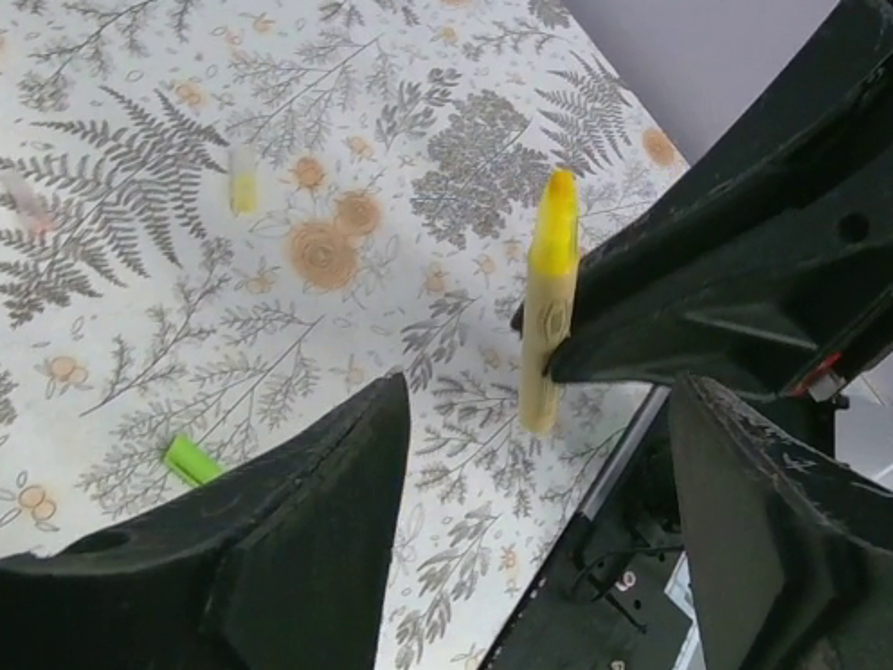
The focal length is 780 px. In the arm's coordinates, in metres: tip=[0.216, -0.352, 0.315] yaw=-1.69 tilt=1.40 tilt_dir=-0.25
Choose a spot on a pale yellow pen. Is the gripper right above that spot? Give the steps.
Pale yellow pen: at (557, 233)
Spot straight below the gripper: (162, 574)
Offset right in the picture ≈ -0.002 m
Offset up in the picture ≈ 0.032 m
Picture right, in the arm's axes = (cos(yaw), sin(yaw)) = (cos(-1.69), sin(-1.69)) = (-0.119, -0.993)
Picture up, in the arm's axes = (-sin(yaw), cos(yaw)) = (0.993, -0.119)
Move = offset right × picture right + offset up × picture up = -0.002 × (-0.119, -0.993) + 0.032 × (0.993, -0.119) = (0.032, -0.002) m
Goal = tip + move = (0.216, -0.352) + (0.032, -0.002) = (0.248, -0.354) m
Distance to move = √(0.032² + (-0.002)²) = 0.032 m
Lined up (within 0.02 m)? 0.032 ≥ 0.02, so no
